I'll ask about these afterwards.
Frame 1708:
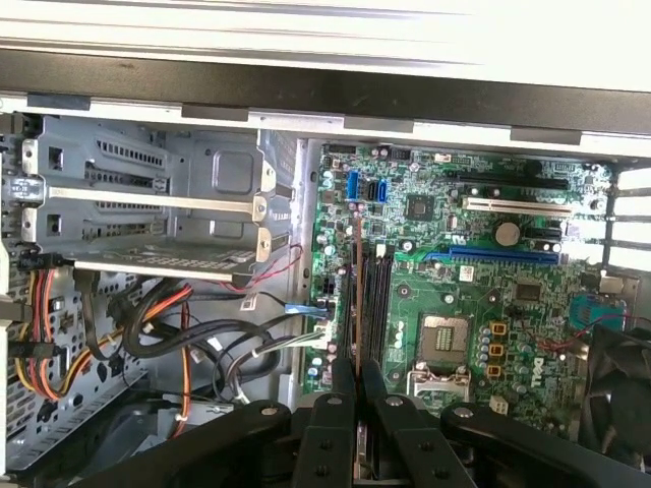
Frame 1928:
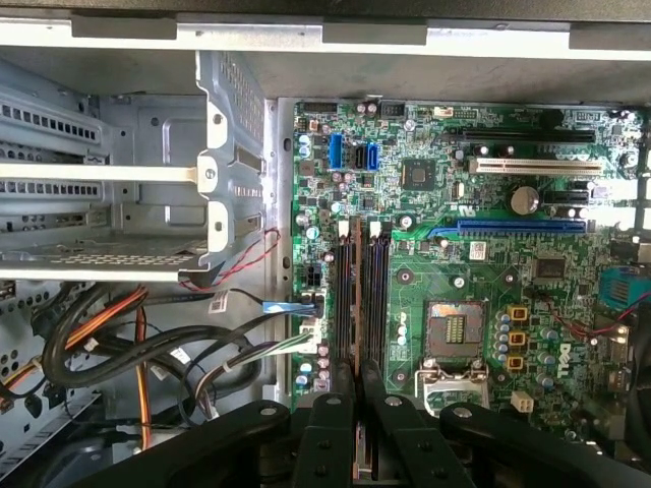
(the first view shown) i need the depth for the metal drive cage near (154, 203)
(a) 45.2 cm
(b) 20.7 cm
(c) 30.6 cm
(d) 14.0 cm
b
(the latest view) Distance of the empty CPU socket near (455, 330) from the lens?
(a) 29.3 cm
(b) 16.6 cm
a
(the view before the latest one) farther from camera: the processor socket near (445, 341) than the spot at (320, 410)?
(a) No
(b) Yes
b
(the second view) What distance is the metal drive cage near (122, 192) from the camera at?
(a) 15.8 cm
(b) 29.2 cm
b
